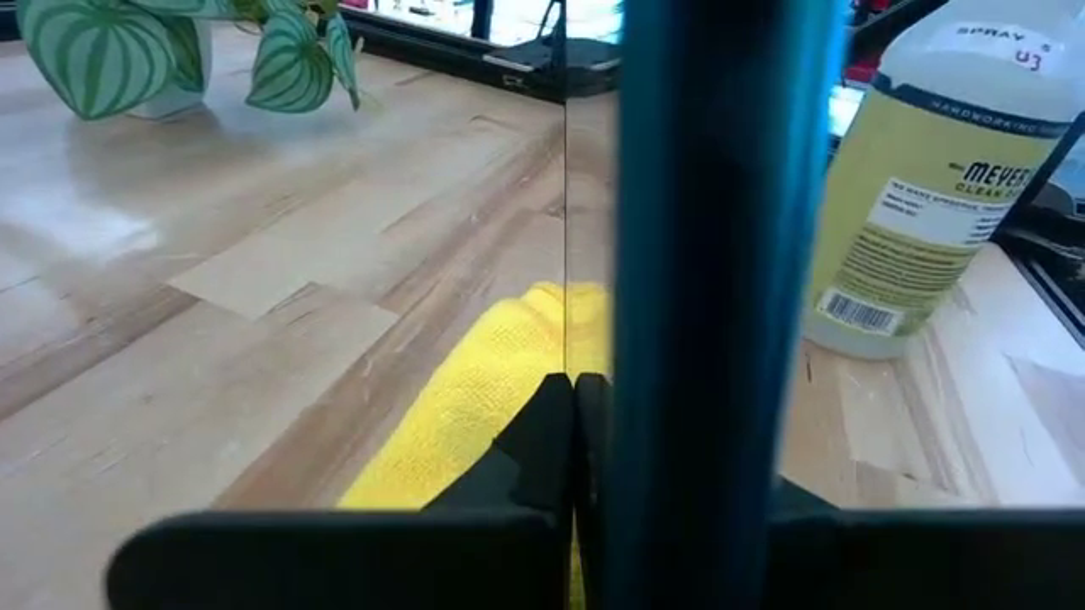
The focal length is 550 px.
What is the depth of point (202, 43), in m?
0.299
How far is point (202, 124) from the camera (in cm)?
34.2
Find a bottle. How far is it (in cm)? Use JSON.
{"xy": [970, 109], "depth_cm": 19.5}
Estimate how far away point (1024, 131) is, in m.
0.192
